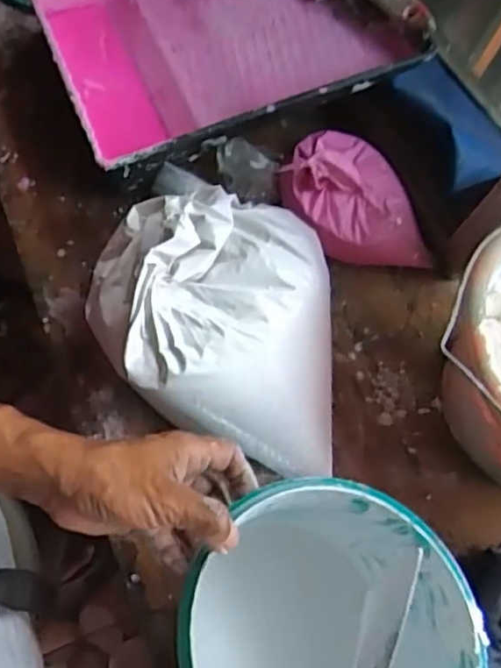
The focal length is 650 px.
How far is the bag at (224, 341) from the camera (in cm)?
56.2
